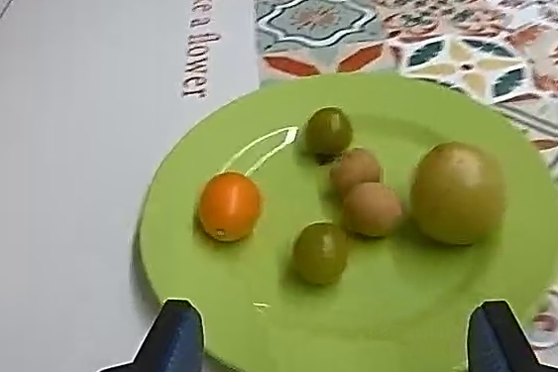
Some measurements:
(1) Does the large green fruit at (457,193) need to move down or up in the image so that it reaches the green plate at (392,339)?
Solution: down
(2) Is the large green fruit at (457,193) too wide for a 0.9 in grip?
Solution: yes
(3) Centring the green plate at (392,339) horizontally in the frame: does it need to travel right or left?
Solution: left
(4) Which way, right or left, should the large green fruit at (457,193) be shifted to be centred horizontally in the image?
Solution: left
